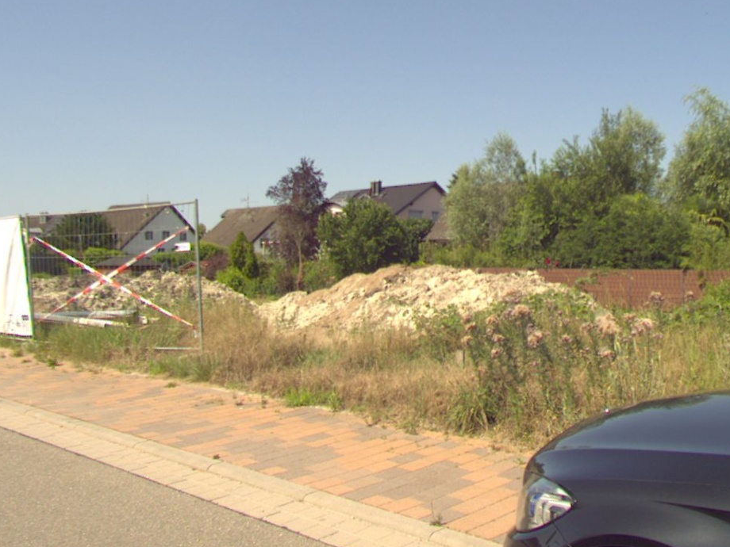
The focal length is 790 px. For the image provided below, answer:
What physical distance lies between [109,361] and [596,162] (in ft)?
108

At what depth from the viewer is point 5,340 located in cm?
1272

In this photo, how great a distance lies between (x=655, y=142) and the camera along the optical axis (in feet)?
141

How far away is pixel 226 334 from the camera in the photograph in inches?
376

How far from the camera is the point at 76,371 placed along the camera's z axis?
9.97 m

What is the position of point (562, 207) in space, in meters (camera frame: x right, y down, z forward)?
(9.95, -3.24, 38.98)

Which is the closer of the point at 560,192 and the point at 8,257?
the point at 8,257

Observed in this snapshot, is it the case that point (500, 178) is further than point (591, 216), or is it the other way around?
point (500, 178)

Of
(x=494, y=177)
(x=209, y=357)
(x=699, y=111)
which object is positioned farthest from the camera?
(x=494, y=177)

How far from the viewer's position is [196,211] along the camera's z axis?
33.0 feet

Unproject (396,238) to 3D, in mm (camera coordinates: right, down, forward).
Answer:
(1939, -2078, 47471)

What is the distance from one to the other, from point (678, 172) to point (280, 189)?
26875mm

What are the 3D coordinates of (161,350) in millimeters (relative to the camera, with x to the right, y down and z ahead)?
(-2603, 949, 10606)

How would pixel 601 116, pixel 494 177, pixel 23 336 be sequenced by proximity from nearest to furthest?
pixel 23 336 < pixel 601 116 < pixel 494 177

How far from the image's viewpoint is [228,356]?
925 centimetres

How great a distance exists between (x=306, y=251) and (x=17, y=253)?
145 feet

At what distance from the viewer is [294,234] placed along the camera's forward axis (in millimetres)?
53574

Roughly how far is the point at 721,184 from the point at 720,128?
8.26 feet

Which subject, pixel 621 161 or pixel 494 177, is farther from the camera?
pixel 494 177

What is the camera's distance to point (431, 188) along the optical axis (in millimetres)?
78541

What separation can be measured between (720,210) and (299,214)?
27.3 metres

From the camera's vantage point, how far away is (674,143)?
37453 millimetres

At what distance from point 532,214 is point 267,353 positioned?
32.2 meters
